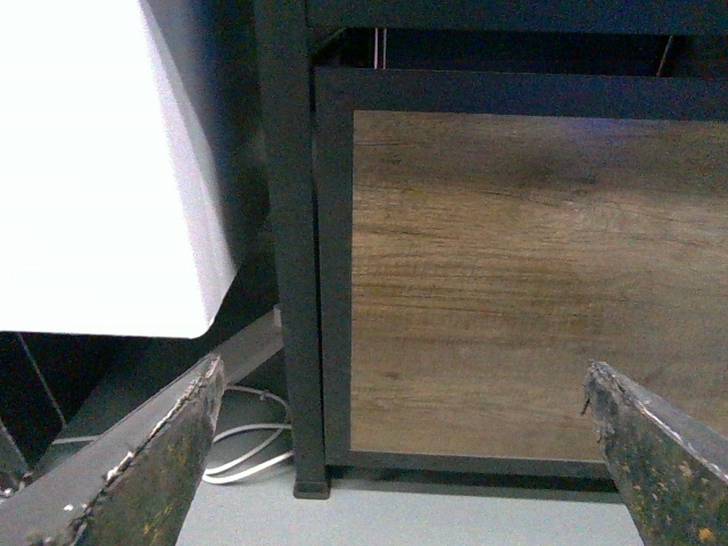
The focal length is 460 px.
> How far away does the point at (531,435) sit from the point where this was shot? (Unit: millimeters) Digits only.
514
> What depth would a depth sensor at the camera report for the black upright post seen at (284,228)? (Unit: millimeters) Digits only.
374
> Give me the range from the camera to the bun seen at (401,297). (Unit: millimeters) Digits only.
Not in frame.
